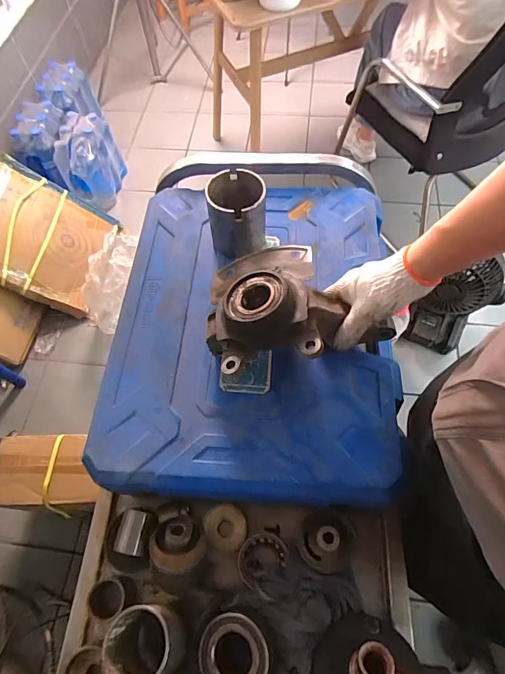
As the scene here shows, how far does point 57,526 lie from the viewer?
1295 millimetres

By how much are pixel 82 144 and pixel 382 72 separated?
131.5cm

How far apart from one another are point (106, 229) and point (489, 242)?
1.82m

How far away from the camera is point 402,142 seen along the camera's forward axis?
1.49 metres

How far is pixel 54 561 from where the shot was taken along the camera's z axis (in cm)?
118.0

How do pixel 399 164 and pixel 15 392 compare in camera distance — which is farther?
pixel 399 164

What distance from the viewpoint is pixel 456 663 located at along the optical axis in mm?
1038

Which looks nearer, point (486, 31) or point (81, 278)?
point (486, 31)

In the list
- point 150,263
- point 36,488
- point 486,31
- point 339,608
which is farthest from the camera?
point 486,31

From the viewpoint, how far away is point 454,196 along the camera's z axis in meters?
1.81

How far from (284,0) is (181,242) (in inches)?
45.16

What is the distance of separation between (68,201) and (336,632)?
1861 mm

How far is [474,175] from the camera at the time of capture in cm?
169.8

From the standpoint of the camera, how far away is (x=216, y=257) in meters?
0.65

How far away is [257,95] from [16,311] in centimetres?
127.8

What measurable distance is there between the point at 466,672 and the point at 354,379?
1.02 m

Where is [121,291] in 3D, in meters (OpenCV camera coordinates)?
(-0.469, -0.164, 1.430)

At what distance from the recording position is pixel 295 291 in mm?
483

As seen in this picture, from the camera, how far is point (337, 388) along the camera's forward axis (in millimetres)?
524

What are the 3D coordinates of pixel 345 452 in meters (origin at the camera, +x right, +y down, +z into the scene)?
(0.113, 0.140, 0.484)

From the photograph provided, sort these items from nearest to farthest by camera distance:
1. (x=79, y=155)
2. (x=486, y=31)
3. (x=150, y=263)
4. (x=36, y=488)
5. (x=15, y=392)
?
(x=150, y=263)
(x=36, y=488)
(x=486, y=31)
(x=15, y=392)
(x=79, y=155)

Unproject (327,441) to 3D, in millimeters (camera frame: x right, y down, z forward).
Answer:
(92, 130, 493)

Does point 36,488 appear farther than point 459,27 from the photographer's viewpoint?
No
